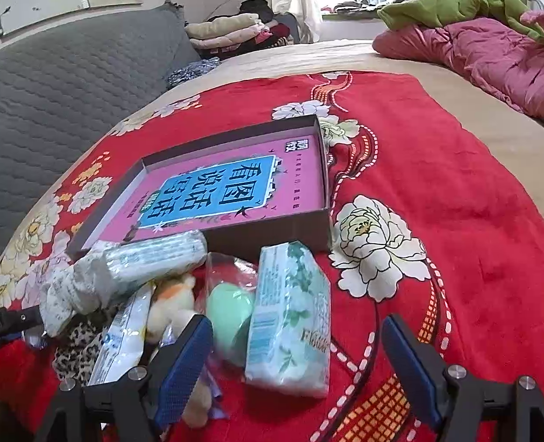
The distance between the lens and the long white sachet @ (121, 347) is 13.0 centimetres.
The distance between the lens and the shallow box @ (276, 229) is 19.5 centimetres.
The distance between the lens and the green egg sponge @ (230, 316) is 14.3 centimetres.
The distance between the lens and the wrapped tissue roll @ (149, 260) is 15.4 centimetres.
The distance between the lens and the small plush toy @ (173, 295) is 16.5 centimetres.
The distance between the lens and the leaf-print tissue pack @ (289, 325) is 11.3 centimetres.
